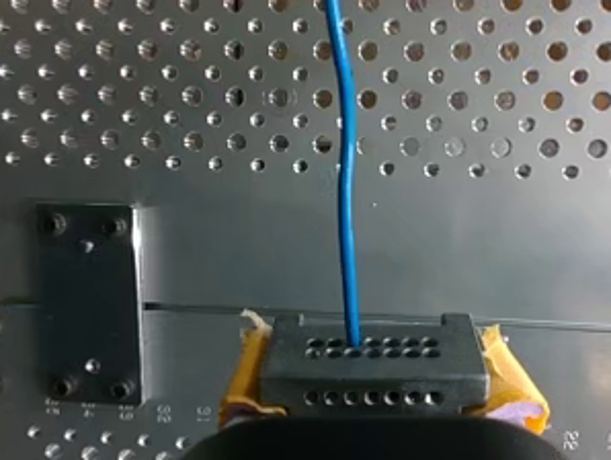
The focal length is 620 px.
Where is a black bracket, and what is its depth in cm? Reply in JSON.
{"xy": [89, 249], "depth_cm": 29.6}
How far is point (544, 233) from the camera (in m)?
0.277
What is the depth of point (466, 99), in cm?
27.0
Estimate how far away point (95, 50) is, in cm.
28.3
